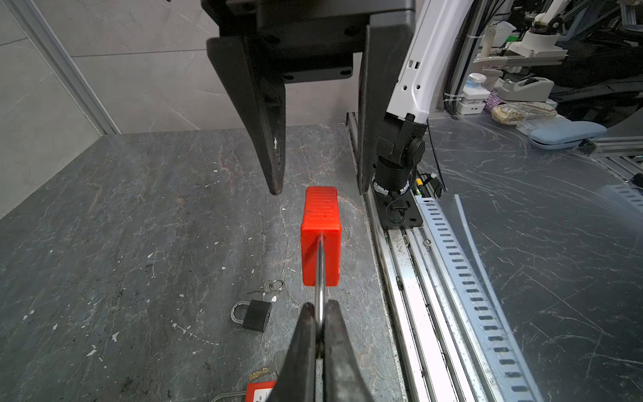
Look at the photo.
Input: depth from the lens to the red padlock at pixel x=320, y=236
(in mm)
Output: The camera is 111 mm from the red padlock at pixel x=320, y=236.
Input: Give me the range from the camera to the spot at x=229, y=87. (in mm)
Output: I'd say 109 mm.
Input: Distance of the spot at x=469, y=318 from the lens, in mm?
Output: Close to 287 mm.
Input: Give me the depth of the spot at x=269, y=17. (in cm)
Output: The depth is 9.8 cm.
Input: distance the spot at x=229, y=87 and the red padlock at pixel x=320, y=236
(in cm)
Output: Looks like 8.1 cm.
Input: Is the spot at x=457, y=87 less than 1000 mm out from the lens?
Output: Yes.
